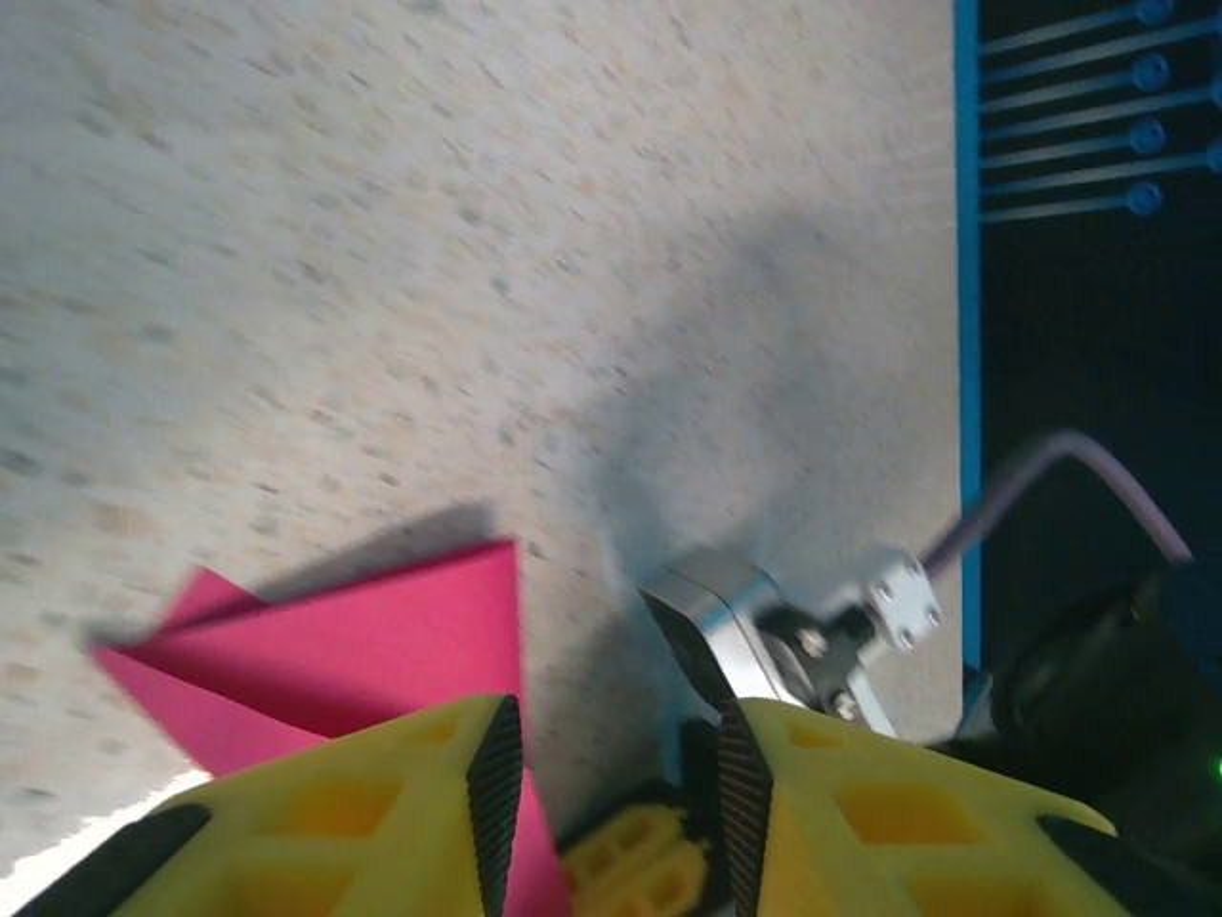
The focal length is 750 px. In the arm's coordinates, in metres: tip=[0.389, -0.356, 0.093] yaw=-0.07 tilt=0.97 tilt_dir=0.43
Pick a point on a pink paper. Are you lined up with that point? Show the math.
Pink paper: pixel (249, 682)
Spot straight below the gripper: (292, 616)
Error right in the image ≈ -0.008 m
Error up in the image ≈ -0.011 m
Image right, in the arm's axes = (cos(yaw), sin(yaw)) = (cos(-0.07), sin(-0.07)) = (0.998, -0.070)
Image up, in the arm's axes = (-sin(yaw), cos(yaw)) = (0.070, 0.998)
Move = error right · image right + error up · image up = -0.008 · (0.998, -0.070) + (-0.011) · (0.070, 0.998) = (-0.009, -0.010) m
Target = tip + move = (0.389, -0.356) + (-0.009, -0.010) = (0.380, -0.366) m
Distance to move = √((-0.009)² + (-0.010)²) = 0.013 m
Lined up (within 0.02 m)? 0.013 < 0.02, so yes
